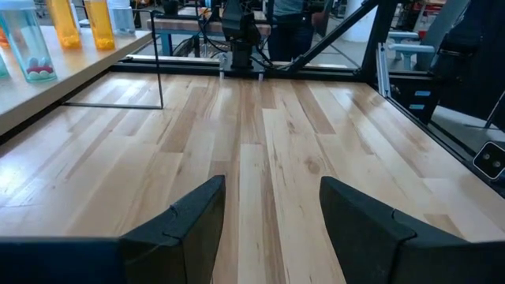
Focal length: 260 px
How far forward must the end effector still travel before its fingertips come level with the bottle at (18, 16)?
116 mm forward.
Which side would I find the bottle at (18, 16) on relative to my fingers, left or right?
Left.
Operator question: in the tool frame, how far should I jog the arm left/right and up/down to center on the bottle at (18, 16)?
189 mm left, then 80 mm up.
